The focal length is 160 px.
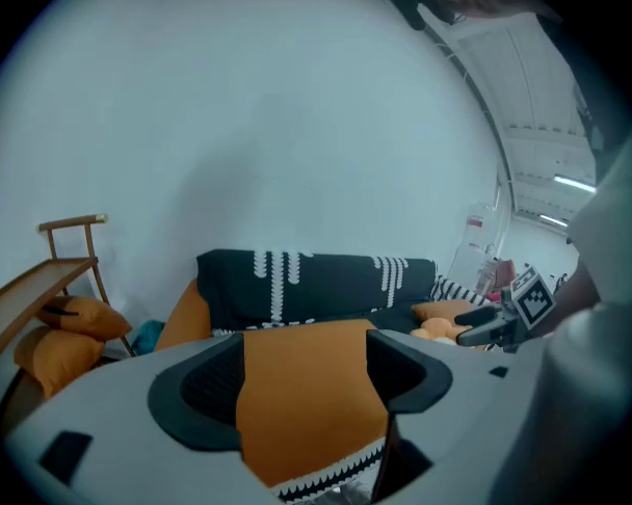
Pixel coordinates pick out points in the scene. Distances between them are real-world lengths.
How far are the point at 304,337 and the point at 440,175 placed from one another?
129.6cm

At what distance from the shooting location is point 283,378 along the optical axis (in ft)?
0.905

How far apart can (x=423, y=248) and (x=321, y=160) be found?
94.6cm

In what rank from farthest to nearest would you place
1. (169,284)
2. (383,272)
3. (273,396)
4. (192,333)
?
(383,272)
(169,284)
(192,333)
(273,396)

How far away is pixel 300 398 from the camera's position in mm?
241

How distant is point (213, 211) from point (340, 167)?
0.523 m

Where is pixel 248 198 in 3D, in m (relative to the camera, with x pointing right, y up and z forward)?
(-0.237, 0.192, 0.518)

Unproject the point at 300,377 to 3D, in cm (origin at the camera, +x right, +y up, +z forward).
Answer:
(-3.0, -27.3, 28.7)

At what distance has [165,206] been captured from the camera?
399 millimetres

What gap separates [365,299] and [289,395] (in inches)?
23.86

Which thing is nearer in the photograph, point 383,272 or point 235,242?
point 235,242

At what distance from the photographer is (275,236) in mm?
599

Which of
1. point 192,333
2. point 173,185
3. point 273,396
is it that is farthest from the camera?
point 173,185

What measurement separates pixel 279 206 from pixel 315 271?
0.971ft

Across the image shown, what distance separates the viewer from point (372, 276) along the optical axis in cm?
77.6

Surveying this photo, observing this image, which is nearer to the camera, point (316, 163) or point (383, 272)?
point (316, 163)

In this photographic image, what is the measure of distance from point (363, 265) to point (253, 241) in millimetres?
516

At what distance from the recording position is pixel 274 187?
1.780 feet

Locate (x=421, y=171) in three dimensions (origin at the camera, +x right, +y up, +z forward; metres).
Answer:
(0.644, 0.492, 0.809)

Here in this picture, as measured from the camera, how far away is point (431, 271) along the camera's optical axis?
1055 mm

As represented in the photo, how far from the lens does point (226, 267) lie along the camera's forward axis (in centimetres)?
49.0

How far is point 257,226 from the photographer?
558 millimetres

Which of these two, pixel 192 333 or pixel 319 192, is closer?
pixel 192 333
